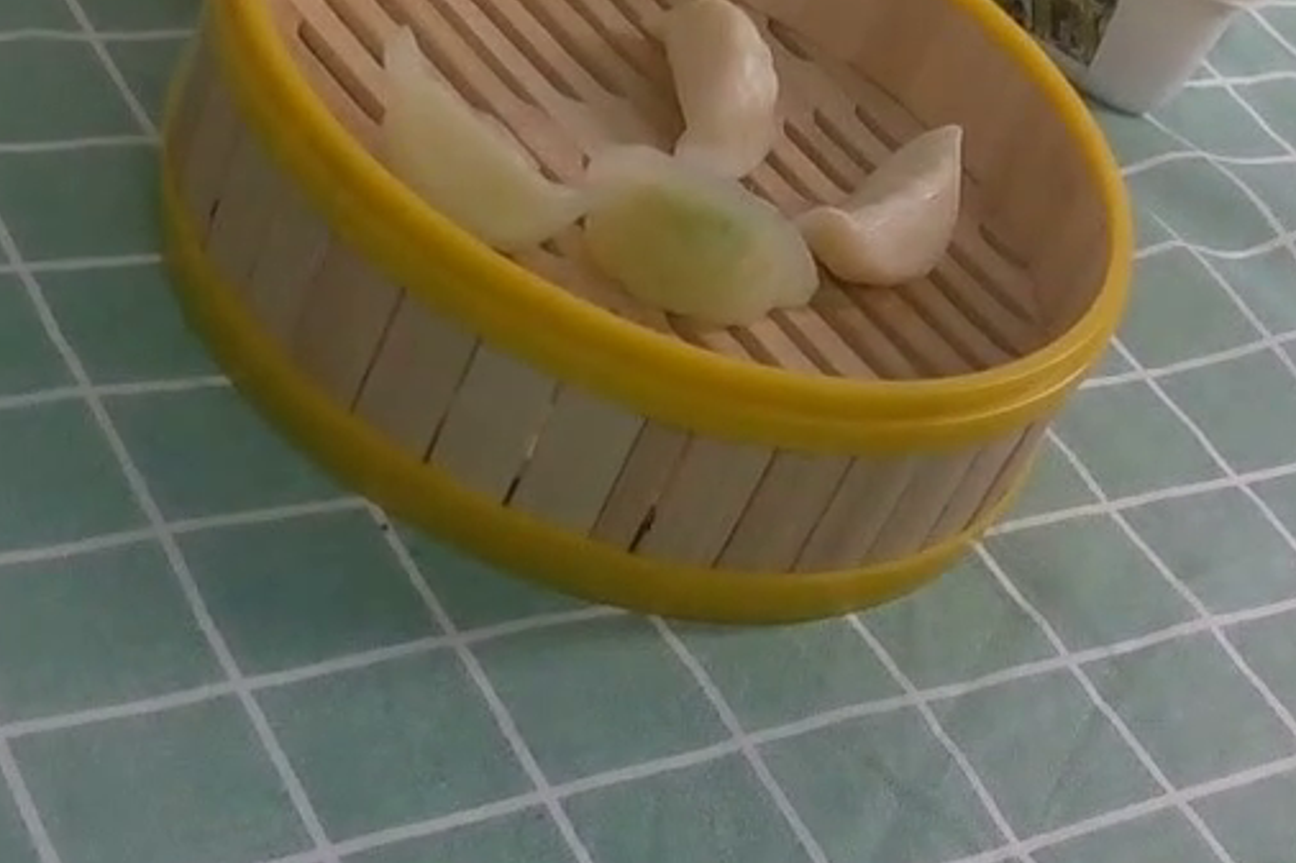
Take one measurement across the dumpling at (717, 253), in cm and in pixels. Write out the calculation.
Physical size ≈ 5.8 cm
Edges: (587, 203), (814, 290)
Size in the image = √((814 - 587)² + (290 - 203)²) = 243 px
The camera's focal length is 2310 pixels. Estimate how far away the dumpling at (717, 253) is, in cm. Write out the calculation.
Depth = focal length · physical size / size in the image = 2310 · 5.8 / 243 = 55.1 cm
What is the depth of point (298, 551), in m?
0.469
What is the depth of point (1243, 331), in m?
0.683
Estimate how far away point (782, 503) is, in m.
0.468
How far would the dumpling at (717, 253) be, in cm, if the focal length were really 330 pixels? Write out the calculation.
Depth = focal length · physical size / size in the image = 330 · 5.8 / 243 = 7.9 cm
